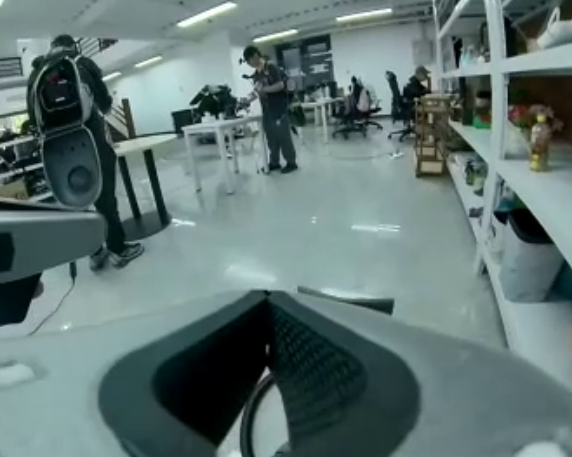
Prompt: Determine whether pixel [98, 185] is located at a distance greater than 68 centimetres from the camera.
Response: yes

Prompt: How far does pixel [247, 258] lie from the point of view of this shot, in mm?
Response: 1689

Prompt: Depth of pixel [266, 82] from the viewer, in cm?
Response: 260.9

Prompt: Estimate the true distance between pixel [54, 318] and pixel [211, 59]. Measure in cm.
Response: 480.4

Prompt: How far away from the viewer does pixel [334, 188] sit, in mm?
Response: 2559

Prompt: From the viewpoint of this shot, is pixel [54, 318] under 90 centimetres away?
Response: no

